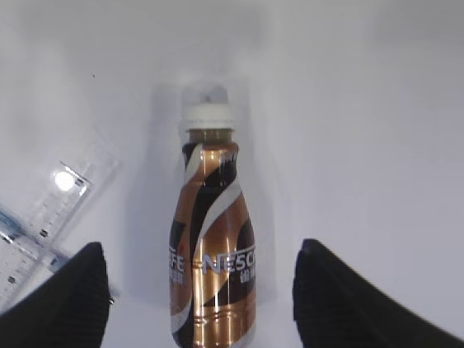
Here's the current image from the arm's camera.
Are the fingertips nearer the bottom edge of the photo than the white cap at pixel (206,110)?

yes

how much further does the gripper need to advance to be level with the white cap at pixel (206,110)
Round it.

6 in

